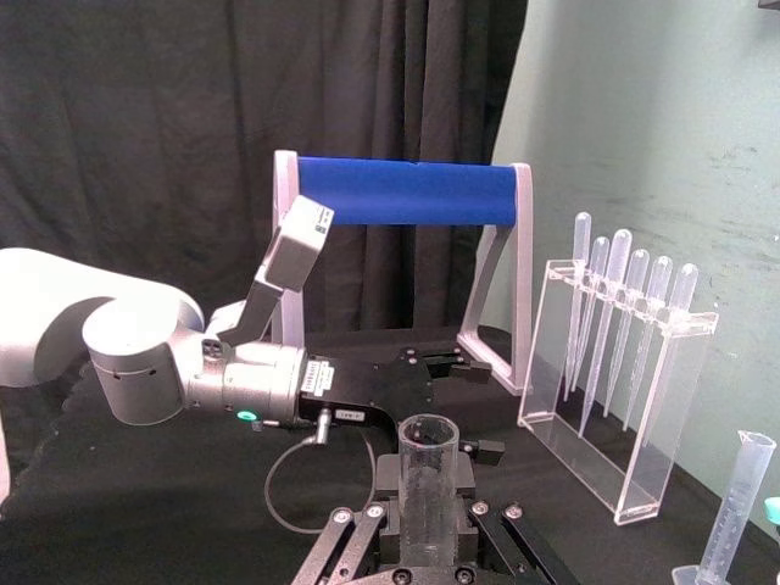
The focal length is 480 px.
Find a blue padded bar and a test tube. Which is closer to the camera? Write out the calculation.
Blue padded bar: at (367, 191), depth: about 51.2 cm
Test tube: at (427, 435), depth: about 14.6 cm
Depths: 14.6 < 51.2
Closer: test tube
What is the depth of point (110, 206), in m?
1.145
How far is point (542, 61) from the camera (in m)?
1.121
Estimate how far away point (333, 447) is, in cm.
48.2
